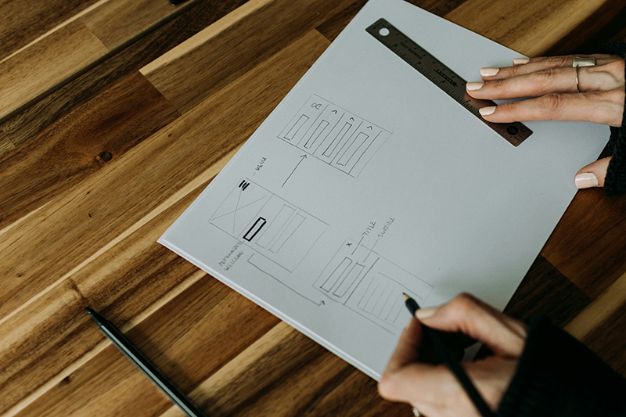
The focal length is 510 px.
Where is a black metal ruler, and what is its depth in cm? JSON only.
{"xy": [443, 78], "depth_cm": 40.8}
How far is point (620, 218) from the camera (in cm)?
35.5
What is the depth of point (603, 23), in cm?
42.1
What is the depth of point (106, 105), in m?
0.42
